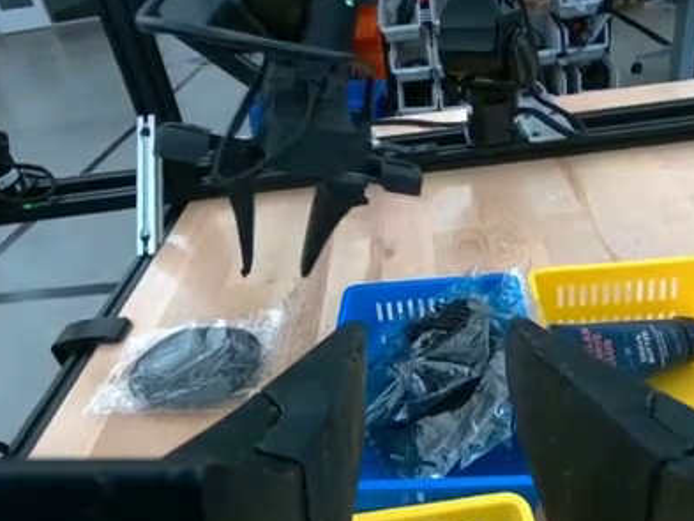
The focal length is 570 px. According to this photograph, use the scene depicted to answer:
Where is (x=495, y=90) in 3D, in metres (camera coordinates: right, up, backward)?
(0.157, 0.179, -0.587)

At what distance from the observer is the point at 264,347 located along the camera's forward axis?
0.43 m

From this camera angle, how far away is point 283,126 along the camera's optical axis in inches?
13.29

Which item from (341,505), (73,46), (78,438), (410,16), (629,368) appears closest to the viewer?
(341,505)

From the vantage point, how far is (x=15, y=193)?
718mm

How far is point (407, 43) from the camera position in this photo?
7.212ft

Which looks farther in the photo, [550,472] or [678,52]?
[678,52]

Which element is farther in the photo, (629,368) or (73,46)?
(73,46)

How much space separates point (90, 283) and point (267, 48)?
2117mm

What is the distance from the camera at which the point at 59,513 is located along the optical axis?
0.120ft

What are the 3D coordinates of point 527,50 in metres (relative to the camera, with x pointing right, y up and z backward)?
(0.183, 0.214, -0.562)

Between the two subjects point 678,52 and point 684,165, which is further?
point 678,52

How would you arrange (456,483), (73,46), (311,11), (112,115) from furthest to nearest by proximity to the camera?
(73,46)
(112,115)
(311,11)
(456,483)

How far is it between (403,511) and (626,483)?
19.6cm

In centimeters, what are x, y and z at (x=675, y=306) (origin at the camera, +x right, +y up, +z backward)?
(21.0, -2.9, -35.3)

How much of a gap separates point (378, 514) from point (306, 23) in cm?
27.5

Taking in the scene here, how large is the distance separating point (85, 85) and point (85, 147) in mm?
1325

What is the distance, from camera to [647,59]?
297.1 cm

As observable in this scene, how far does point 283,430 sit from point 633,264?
0.34m

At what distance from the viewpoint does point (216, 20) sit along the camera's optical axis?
1.006 feet

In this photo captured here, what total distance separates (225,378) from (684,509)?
0.38 meters

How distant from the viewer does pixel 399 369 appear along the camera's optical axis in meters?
0.31

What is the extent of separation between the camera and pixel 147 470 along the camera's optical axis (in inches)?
1.41
